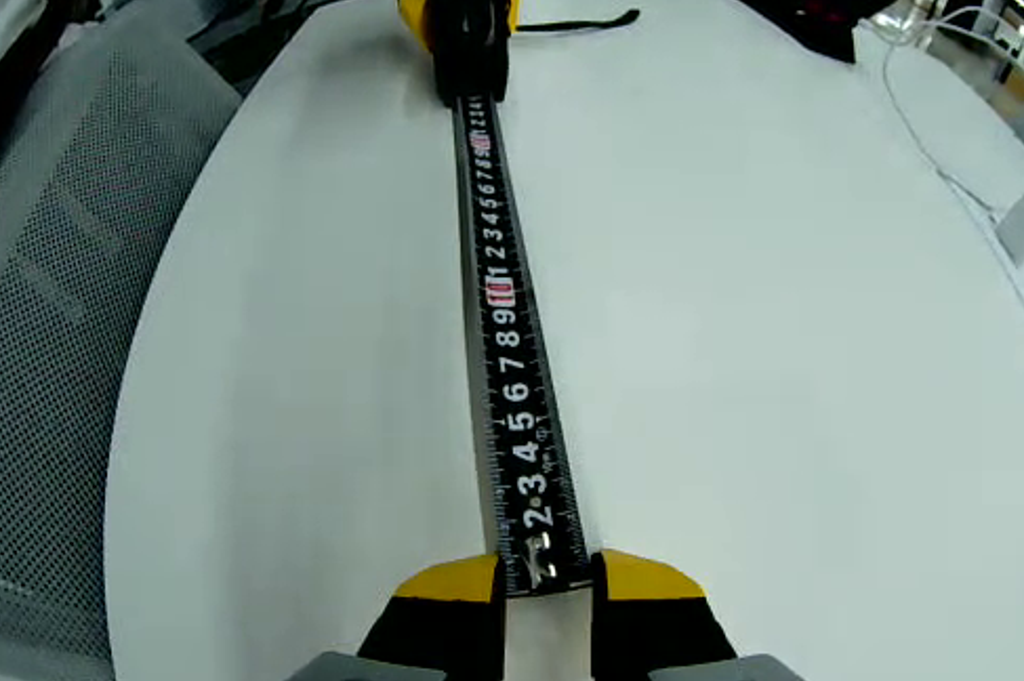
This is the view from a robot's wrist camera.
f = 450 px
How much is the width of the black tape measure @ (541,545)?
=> 2.5 cm
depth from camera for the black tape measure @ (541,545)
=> 11.2 cm
